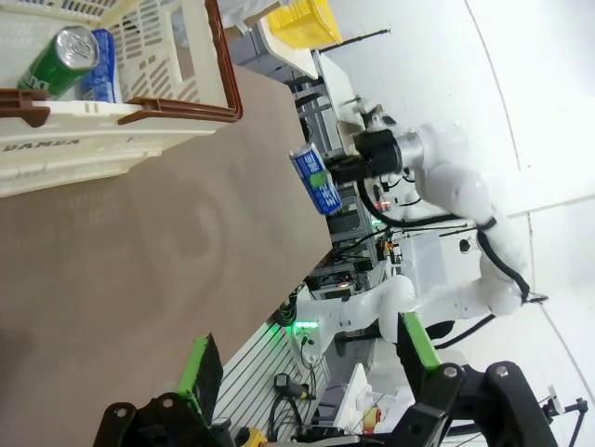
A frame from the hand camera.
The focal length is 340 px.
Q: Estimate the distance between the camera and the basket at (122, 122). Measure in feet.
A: Approx. 0.7 feet.
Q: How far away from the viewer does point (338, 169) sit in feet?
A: Approx. 2.0 feet.
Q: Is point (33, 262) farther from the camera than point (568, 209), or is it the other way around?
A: Point (568, 209).
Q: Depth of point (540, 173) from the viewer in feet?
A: Approx. 11.1 feet.
